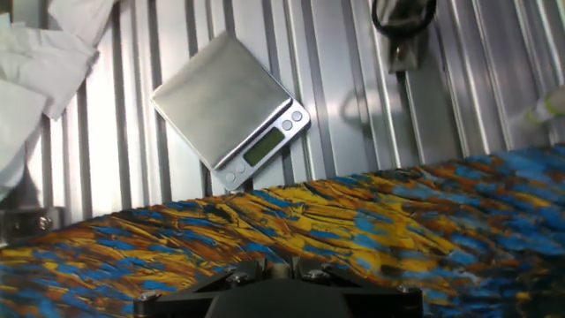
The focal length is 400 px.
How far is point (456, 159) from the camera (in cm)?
36.1
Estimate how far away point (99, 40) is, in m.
0.413
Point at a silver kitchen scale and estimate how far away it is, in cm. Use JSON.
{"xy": [238, 117], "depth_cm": 37.0}
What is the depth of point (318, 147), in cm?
37.6
